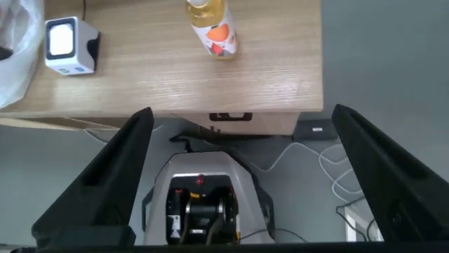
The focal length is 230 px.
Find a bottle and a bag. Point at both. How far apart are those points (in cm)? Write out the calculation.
Bottle: at (209, 13), depth: about 33.7 cm
Bag: at (21, 11), depth: about 63.5 cm
Difference in the image plane: about 56.8 cm
Depth difference = 63.5 - 33.7 = 29.8 cm
Straight-line distance = sqrt(difference in the image plane^2 + depth difference^2) = sqrt(56.8^2 + 29.8^2) = 64.1 cm
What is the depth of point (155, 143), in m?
1.283
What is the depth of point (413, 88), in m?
1.040
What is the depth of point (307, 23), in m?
0.457
